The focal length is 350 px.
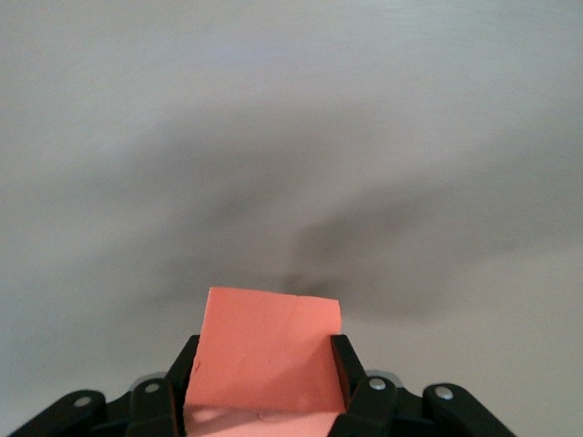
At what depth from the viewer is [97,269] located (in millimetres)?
237

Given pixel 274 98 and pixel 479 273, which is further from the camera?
pixel 479 273

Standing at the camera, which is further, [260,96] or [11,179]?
[11,179]

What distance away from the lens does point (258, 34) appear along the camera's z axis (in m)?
0.170

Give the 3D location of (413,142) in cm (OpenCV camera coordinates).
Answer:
(6.2, -4.0, 18.3)

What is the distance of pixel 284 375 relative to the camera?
0.395 ft

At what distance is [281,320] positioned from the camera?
13.9 cm

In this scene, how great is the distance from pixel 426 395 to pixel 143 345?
0.726 ft

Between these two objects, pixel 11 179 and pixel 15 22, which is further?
pixel 11 179

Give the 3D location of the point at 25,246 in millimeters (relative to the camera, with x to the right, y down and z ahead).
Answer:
(-181, 18, 236)

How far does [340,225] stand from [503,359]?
0.147 meters

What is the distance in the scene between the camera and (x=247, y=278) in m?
0.228

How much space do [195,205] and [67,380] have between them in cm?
20.0

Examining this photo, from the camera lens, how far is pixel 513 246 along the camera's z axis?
0.660 feet

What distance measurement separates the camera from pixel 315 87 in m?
0.177

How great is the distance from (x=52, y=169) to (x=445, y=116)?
226mm

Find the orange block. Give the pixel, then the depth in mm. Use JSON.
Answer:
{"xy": [265, 350], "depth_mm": 126}

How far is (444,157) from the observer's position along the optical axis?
18.5cm
